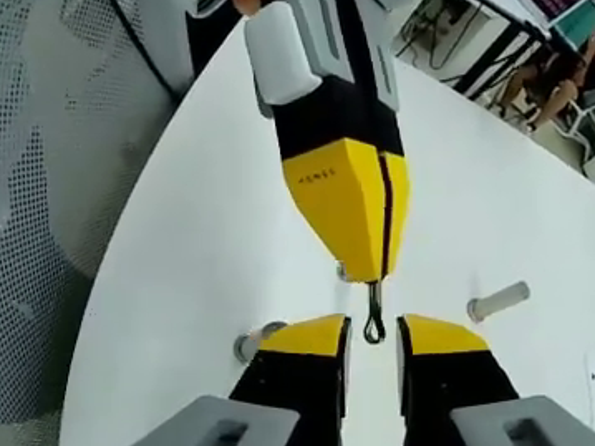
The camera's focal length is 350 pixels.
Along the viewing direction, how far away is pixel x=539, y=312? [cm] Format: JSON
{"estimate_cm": 35.5}
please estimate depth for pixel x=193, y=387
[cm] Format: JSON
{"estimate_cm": 20.6}
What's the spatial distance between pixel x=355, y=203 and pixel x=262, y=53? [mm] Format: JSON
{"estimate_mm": 52}
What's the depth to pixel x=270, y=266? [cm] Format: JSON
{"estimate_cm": 26.9}
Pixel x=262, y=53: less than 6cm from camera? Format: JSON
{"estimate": false}
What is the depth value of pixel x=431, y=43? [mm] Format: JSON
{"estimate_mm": 1972}
